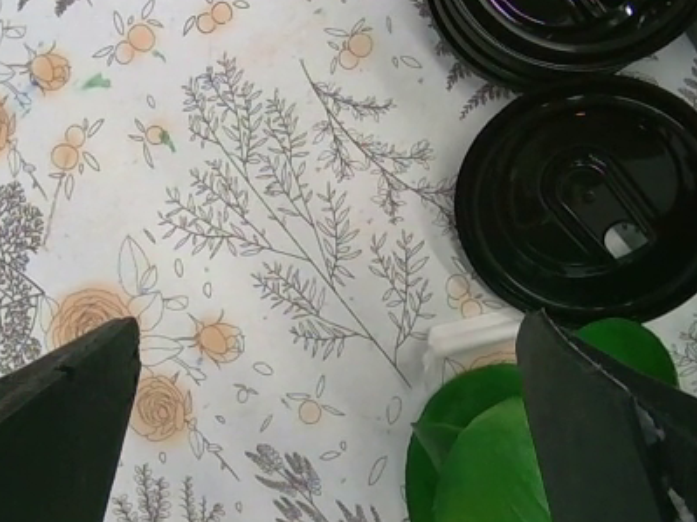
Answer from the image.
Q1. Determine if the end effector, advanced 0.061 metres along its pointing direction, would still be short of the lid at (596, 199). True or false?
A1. true

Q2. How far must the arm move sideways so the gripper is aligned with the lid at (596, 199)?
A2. Roughly 95 millimetres to the right.

